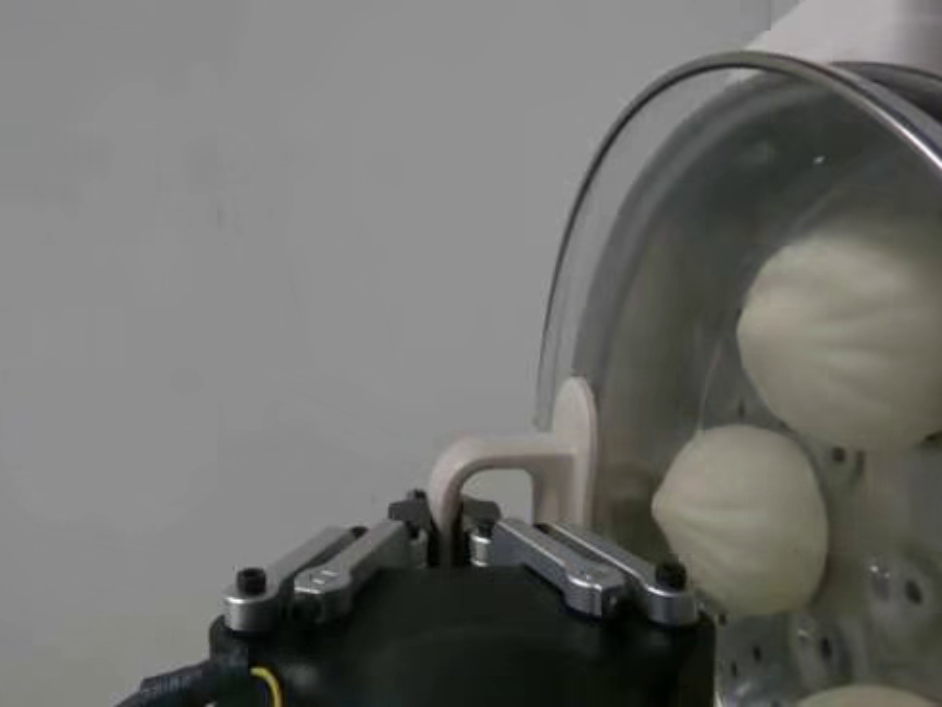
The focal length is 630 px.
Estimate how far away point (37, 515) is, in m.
0.506
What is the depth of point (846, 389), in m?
0.183
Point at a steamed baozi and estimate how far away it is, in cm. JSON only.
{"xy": [741, 519], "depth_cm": 23.7}
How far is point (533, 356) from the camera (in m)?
0.517
